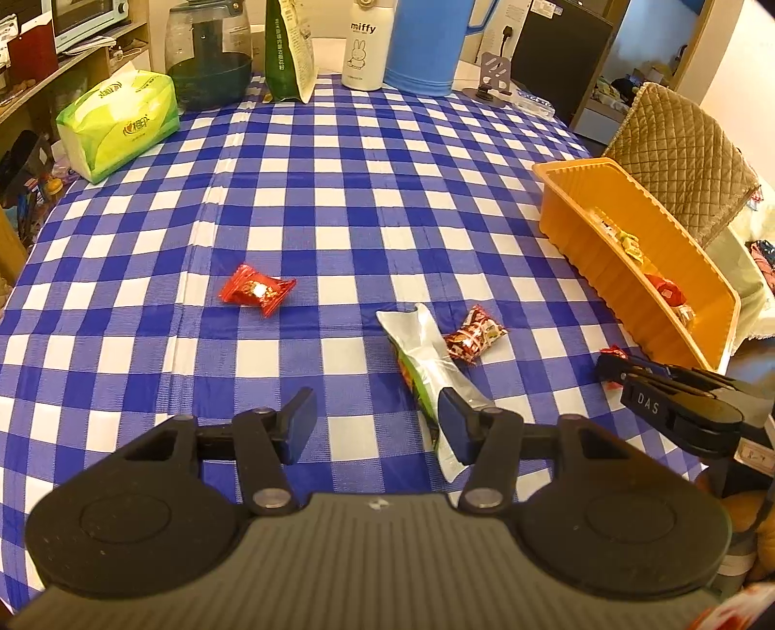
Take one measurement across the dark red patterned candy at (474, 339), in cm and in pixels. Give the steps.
True span ~ 2.4 cm
Edges: (461, 326), (485, 350)
Span in the image = sqrt((485 - 461)**2 + (350 - 326)**2) = 34 px
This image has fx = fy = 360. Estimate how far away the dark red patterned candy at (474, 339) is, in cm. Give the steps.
Distance = focal length * true span / span in the image = 360 * 2.4 / 34 = 25.4 cm
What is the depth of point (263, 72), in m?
0.492
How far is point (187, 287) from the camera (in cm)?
24.4
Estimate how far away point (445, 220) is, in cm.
33.5
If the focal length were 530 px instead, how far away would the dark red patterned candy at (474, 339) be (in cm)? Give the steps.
Distance = focal length * true span / span in the image = 530 * 2.4 / 34 = 37.4 cm
